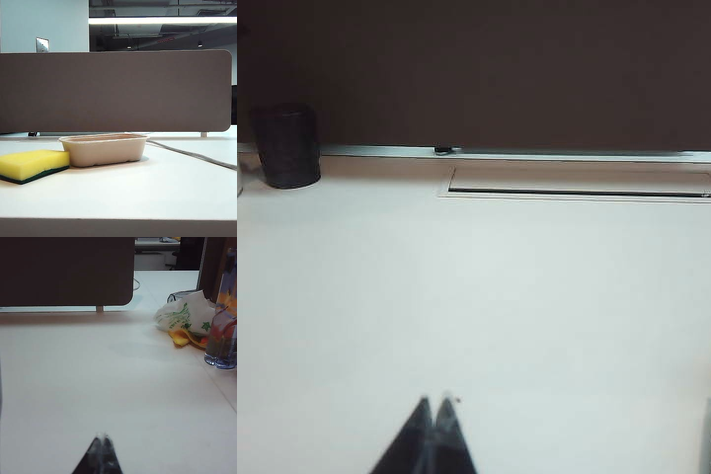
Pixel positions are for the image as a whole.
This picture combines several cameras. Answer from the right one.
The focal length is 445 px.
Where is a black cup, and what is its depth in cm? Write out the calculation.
Position in the image: (289, 145)
Edges: (280, 104), (291, 188)
Size in the image = √((291 − 280)² + (188 − 104)²) = 85 px
Actual size ≈ 10.9 cm
Depth = focal length × actual size ÷ size in the image = 445 × 10.9 ÷ 85 = 57.1 cm
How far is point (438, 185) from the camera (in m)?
0.61
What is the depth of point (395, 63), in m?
0.62
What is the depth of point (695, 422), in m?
0.28
